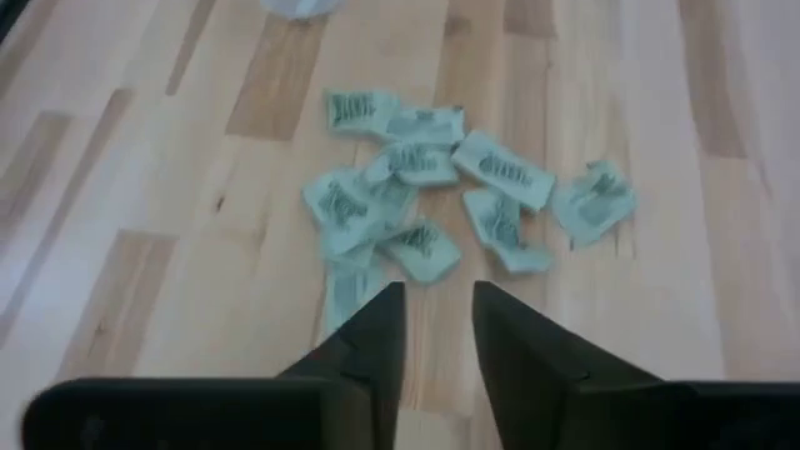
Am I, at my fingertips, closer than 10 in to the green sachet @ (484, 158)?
yes
